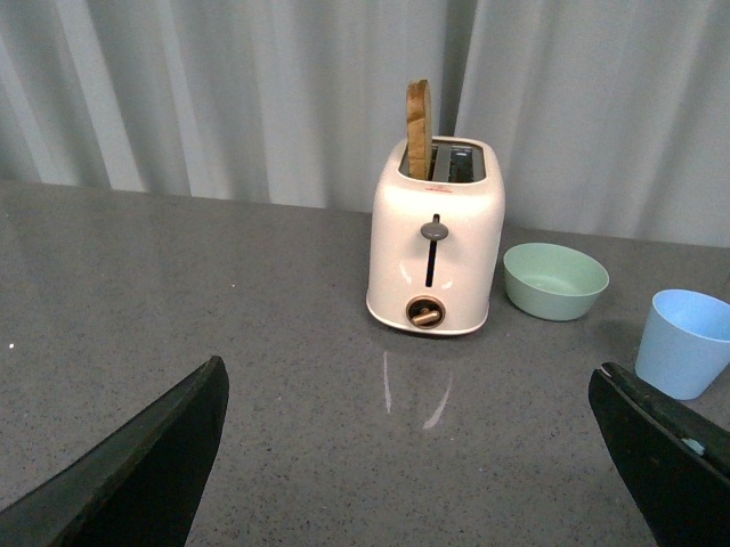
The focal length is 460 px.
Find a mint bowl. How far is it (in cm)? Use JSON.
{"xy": [553, 280], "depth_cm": 59.3}
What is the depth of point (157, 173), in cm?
81.0
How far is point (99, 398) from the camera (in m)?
0.407
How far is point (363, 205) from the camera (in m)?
0.771
